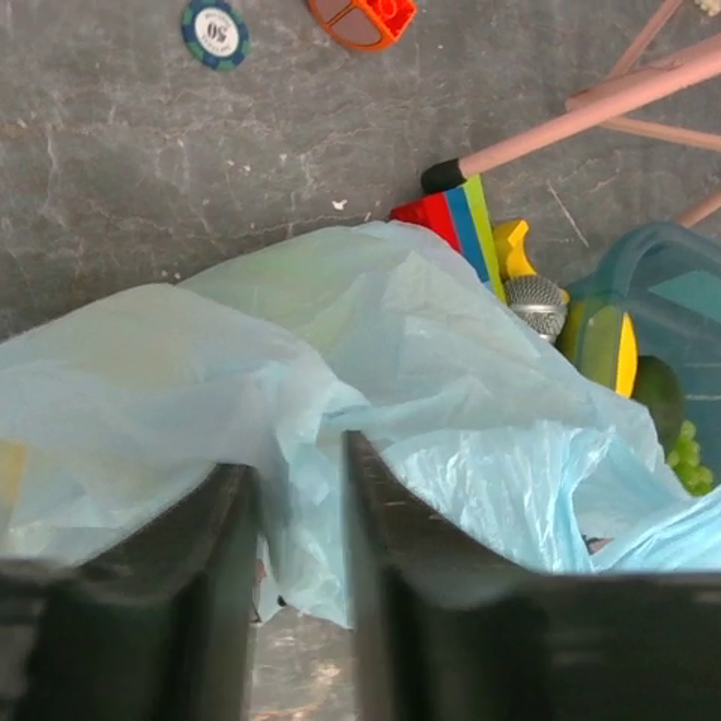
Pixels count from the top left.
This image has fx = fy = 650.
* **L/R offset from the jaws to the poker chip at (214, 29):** Left 5 cm.
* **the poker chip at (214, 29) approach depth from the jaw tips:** 29 cm.
